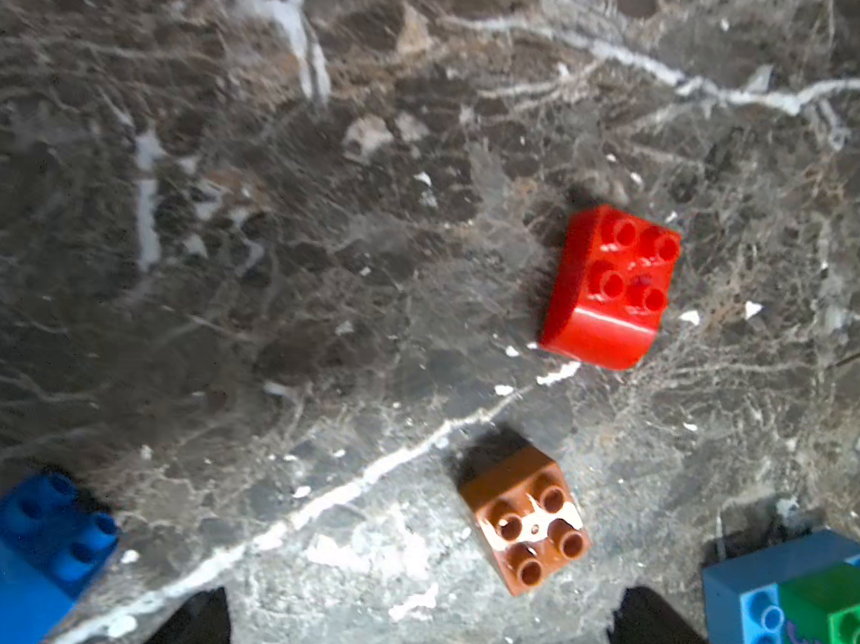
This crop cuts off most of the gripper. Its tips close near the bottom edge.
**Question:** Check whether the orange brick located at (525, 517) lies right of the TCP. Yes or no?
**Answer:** yes

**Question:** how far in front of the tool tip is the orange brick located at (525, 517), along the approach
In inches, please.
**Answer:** 2.2

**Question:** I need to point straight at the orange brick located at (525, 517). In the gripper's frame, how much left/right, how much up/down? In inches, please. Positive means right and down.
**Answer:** [1.4, 1.5]

